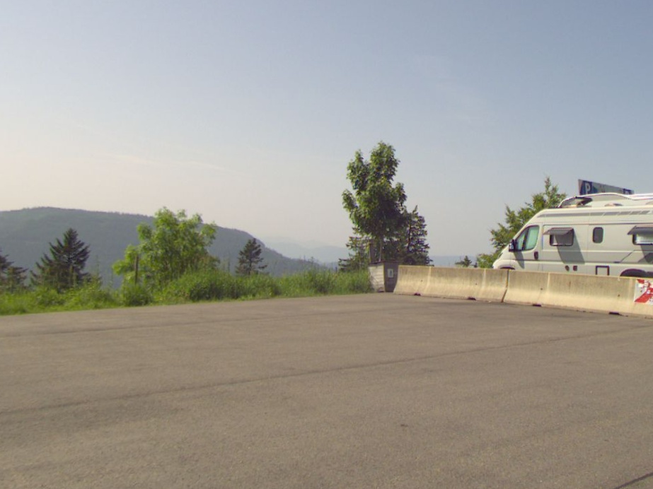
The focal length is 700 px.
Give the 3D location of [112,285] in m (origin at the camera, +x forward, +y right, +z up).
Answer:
(17.48, -5.16, -0.95)

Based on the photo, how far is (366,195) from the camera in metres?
22.3

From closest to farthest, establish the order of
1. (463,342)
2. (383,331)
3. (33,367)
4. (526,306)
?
(33,367)
(463,342)
(383,331)
(526,306)

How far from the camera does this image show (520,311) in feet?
48.9

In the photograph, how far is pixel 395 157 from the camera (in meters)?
23.1

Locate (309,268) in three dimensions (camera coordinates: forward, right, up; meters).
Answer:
(20.67, -0.48, -0.67)

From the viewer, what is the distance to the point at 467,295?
18.2m

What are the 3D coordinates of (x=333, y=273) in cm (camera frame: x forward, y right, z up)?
(2144, 24, -84)

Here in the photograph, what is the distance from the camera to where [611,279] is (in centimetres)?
1511

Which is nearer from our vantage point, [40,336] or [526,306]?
[40,336]

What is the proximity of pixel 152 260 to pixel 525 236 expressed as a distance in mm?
12678

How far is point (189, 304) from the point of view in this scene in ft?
55.1

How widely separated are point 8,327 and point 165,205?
14220 mm

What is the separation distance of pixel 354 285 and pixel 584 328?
395 inches

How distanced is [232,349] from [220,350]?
0.22m

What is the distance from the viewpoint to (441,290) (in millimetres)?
18945

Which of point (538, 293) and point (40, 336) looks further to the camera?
point (538, 293)

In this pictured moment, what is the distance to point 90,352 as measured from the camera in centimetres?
918

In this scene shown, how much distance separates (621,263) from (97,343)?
1273 centimetres

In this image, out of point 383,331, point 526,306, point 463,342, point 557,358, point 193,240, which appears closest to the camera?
point 557,358

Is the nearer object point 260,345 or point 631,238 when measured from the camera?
point 260,345

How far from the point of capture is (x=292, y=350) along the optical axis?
9488 mm

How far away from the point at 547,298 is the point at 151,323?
9065 mm
